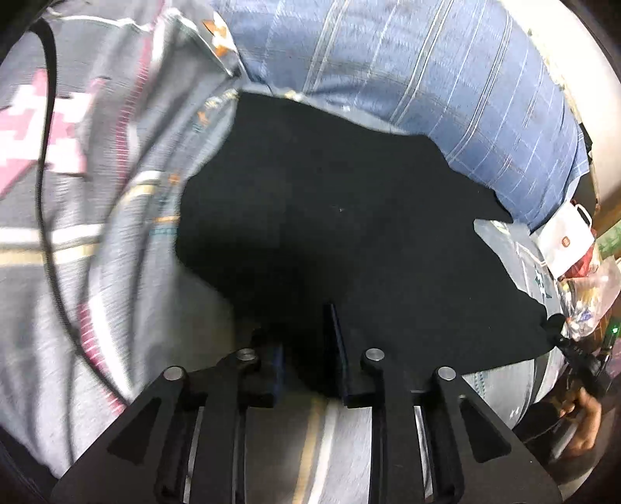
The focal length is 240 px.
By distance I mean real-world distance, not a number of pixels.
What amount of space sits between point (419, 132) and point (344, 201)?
1.033 ft

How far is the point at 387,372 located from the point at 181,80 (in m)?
0.25

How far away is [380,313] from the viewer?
5.96 inches

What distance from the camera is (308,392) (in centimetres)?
11.6

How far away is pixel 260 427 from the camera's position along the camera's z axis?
9.9 cm

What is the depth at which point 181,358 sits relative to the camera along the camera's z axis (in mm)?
99

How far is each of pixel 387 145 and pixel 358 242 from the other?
0.508 feet

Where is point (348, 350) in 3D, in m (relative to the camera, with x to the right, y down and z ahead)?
(0.016, 0.037, 0.085)

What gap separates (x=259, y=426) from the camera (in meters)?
0.10

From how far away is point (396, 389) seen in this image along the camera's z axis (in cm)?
6.1

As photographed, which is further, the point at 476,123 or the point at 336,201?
the point at 476,123

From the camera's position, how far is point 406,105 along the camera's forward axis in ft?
1.07

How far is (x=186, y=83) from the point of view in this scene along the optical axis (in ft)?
0.52

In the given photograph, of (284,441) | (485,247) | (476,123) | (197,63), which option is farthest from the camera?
(476,123)

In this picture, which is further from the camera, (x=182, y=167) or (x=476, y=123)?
(x=476, y=123)

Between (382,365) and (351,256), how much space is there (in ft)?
0.32

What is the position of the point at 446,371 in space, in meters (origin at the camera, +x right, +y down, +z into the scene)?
(0.049, 0.041, 0.066)

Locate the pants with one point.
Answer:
(349, 217)
